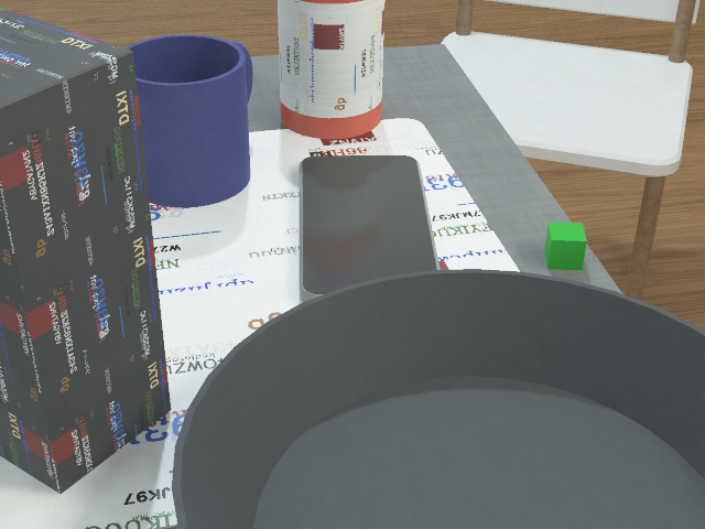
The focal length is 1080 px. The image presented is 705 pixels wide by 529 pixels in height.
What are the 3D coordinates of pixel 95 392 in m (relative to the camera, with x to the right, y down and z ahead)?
(-0.102, 0.051, 0.430)

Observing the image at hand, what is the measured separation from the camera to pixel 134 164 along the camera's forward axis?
0.404 m

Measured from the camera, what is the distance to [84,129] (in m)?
0.377

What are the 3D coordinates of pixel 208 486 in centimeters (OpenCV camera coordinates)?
(-5.3, 8.2, 39.7)

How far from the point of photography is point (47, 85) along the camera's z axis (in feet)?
1.174

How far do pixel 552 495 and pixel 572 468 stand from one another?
18mm

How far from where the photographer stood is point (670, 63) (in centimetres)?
186.8

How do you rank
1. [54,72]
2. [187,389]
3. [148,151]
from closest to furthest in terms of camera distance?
1. [54,72]
2. [187,389]
3. [148,151]

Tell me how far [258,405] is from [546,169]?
2143 mm

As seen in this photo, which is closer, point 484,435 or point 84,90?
point 84,90

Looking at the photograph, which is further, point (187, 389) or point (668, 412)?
point (187, 389)

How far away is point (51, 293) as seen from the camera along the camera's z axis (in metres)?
0.391

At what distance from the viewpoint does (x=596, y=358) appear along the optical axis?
1.574 feet

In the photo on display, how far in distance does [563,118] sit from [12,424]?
4.475ft

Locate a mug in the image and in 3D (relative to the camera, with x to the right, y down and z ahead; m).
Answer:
[194,118], at (-0.087, -0.081, 0.595)

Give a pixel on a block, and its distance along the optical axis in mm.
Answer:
(565,246), 569 mm

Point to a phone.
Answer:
[361, 220]

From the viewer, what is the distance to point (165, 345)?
1.693 feet

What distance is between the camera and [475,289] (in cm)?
49.1

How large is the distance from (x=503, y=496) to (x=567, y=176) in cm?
211.6
